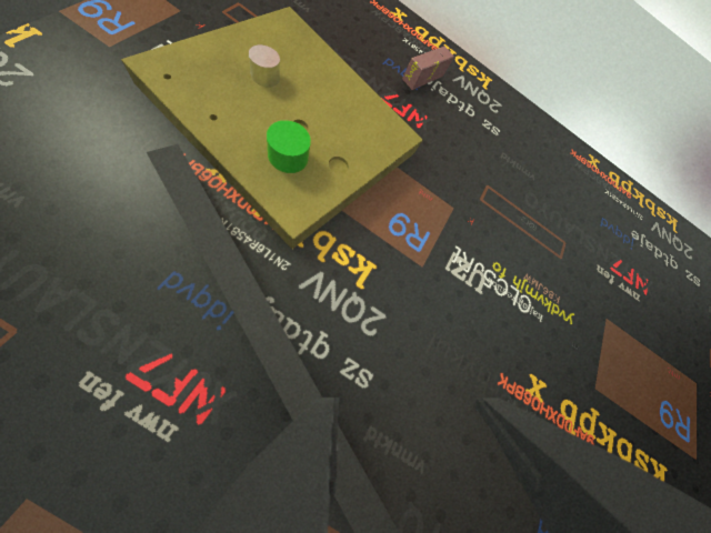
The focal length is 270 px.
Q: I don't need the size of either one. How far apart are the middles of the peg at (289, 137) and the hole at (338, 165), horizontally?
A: 3.6 cm
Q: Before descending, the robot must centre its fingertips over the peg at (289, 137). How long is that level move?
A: 15.8 cm
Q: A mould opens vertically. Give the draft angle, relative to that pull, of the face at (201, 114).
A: 90 degrees
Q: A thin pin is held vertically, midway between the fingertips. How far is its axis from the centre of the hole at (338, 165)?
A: 15.0 cm
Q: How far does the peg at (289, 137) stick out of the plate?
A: 1.8 cm
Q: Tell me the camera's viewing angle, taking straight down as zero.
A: 23 degrees
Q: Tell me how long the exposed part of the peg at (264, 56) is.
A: 1.5 cm
